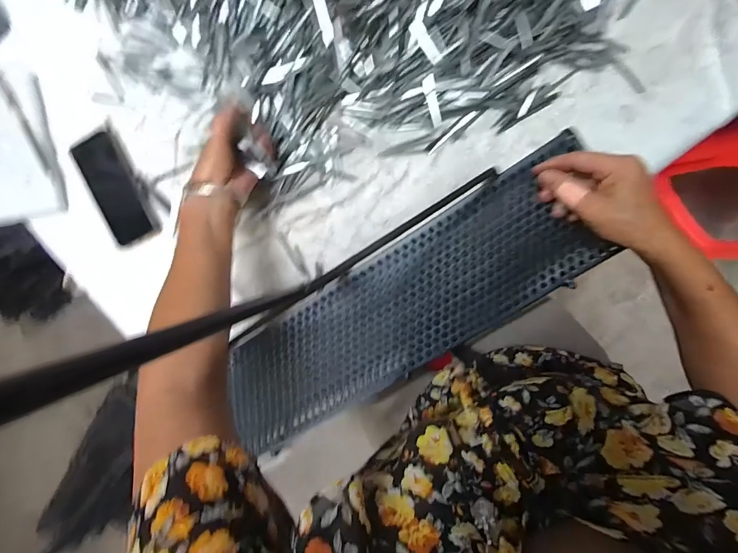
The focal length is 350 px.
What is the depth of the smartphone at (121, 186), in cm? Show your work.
Edge pixels: (90, 134), (144, 238)
Physical span across the line of sight ≈ 16.8 cm
Span in the image = √((144 - 90)² + (238 - 134)²) = 117 px
Distance = focal length · physical span / span in the image = 350 · 16.8 / 117 = 50.3 cm
